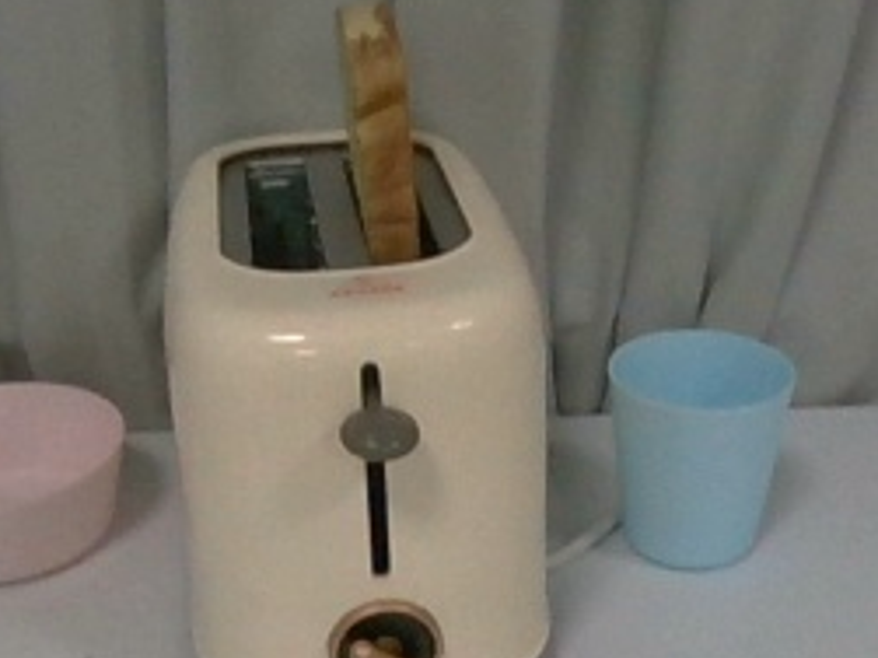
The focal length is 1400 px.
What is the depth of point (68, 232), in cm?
63.1
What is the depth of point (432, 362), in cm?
44.6
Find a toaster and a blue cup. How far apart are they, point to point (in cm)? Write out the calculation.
Toaster: pixel (355, 400), depth ≈ 44.5 cm
Blue cup: pixel (673, 456), depth ≈ 56.5 cm
Offset in the image plane ≈ 12.7 cm
Depth offset = 56.5 - 44.5 = 12.0 cm
Total distance = √(offset in the image plane² + depth offset²) = √(12.7² + 12.0²) = 17.5 cm
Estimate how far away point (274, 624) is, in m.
0.481
